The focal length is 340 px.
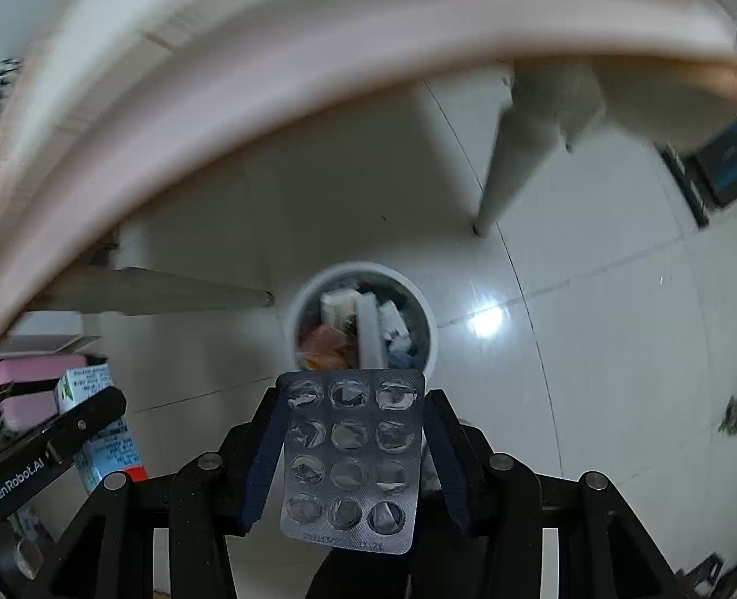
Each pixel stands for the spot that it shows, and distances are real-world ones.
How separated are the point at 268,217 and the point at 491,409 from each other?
0.739 meters

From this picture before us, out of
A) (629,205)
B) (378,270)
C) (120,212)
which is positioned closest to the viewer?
(120,212)

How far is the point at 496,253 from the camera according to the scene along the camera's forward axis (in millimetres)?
733

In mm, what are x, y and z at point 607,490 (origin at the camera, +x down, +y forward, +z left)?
(46, 57, -60)

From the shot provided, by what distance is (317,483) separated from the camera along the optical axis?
109 mm

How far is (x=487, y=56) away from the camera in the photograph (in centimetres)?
10.4

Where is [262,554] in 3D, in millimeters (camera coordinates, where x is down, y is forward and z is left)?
(789, 784, 320)

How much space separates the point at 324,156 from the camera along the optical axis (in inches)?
32.66

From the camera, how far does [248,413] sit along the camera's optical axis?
0.819 meters

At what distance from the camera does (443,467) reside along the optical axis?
88 mm

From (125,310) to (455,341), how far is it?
646 mm

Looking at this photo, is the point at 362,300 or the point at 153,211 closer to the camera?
the point at 362,300

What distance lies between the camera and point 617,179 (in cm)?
67.8

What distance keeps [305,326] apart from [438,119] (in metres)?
0.621

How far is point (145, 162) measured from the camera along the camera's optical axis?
0.105m

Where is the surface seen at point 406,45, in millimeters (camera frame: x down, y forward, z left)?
(-91, 95, -15)

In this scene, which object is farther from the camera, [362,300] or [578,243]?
[578,243]

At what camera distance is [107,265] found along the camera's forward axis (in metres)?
1.013

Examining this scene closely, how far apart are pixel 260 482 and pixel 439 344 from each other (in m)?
0.696

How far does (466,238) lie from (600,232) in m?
0.363

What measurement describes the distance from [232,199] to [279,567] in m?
1.133

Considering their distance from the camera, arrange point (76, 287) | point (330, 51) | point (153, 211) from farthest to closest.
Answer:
point (153, 211)
point (76, 287)
point (330, 51)

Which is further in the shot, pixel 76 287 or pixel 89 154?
pixel 76 287
